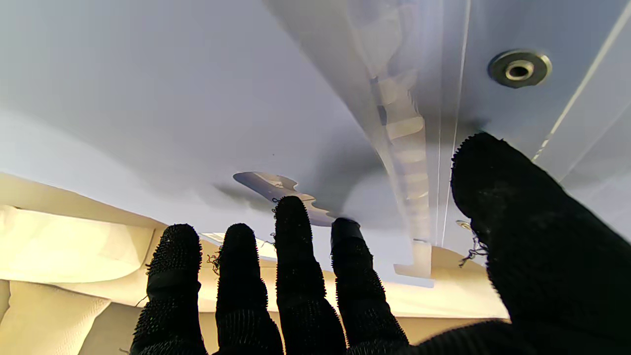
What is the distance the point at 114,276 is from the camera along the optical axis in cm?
48.2

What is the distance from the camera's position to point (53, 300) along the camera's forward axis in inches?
19.13

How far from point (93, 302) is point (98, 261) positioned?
0.071m

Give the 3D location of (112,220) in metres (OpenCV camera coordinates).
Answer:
(-0.374, 0.082, 0.504)

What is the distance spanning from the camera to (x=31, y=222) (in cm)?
51.9

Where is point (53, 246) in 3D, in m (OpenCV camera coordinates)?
(-0.489, 0.132, 0.503)

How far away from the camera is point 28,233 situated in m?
0.513

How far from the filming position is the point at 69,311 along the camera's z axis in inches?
18.62

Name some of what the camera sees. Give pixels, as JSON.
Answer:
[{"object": "metal eyelet", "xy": [519, 68]}]

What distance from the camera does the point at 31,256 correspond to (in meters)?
0.501

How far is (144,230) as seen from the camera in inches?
19.65

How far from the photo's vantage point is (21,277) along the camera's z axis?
19.69 inches
